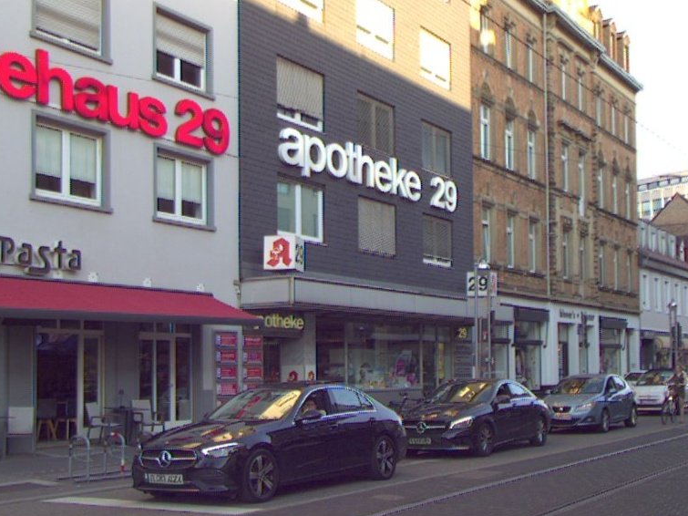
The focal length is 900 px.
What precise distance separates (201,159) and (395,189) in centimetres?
882

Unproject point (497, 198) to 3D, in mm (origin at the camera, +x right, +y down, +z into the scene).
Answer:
(5973, -2220, 35967)

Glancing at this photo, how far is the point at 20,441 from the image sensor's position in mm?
16534

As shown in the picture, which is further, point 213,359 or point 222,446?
point 213,359

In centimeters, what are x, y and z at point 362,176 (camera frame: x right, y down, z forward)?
(52, -233, 2739)

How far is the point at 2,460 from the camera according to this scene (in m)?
14.2

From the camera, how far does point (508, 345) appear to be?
36233 mm

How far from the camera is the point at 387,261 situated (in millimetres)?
28410

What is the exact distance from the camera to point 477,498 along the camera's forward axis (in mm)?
9636

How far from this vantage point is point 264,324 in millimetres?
23224

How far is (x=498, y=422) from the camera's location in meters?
17.1

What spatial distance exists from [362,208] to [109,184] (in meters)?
10.0

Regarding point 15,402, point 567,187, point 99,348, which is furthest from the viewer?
point 567,187

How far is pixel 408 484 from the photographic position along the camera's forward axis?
1055 centimetres

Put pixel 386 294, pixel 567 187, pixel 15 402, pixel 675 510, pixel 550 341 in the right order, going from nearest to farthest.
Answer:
pixel 675 510 < pixel 15 402 < pixel 386 294 < pixel 550 341 < pixel 567 187

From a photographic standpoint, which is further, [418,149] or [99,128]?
[418,149]

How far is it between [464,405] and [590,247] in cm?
2961

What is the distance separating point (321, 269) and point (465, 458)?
1238cm

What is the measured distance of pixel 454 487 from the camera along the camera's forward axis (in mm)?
10358

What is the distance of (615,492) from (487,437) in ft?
23.6

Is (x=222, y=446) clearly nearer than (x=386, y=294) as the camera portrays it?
Yes

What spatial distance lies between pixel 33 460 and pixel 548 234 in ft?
96.6

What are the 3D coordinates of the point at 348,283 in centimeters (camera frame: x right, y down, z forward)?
(11, 67, 2367)
